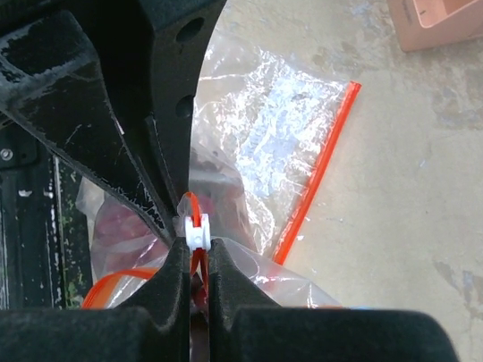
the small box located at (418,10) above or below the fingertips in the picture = above
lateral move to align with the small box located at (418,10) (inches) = right: 9.0
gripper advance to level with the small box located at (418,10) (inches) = 12.2
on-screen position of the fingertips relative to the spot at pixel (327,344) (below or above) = above
